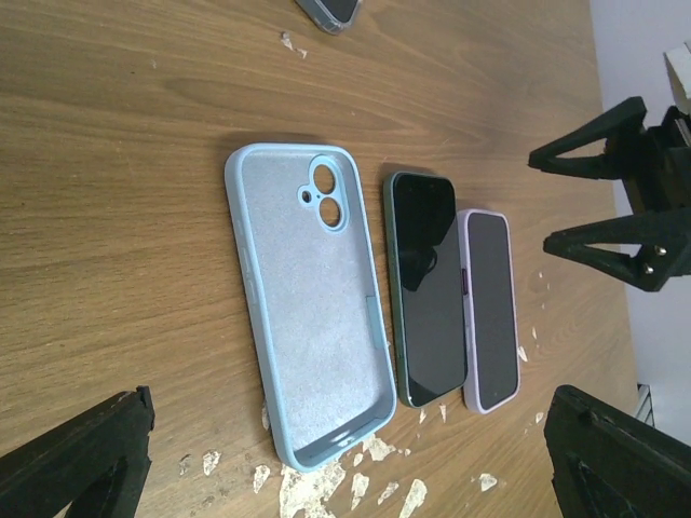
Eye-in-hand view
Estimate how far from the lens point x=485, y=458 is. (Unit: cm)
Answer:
It's roughly 32.5 centimetres from the lens.
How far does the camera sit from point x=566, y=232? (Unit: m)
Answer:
Approximately 0.270 metres.
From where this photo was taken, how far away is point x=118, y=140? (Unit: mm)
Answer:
It's 156 millimetres away.
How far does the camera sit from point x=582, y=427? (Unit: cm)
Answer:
That's 7.9 centimetres.
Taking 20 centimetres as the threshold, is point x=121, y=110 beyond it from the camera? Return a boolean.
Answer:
False
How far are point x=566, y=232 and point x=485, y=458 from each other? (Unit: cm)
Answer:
My estimate is 18.2 centimetres.
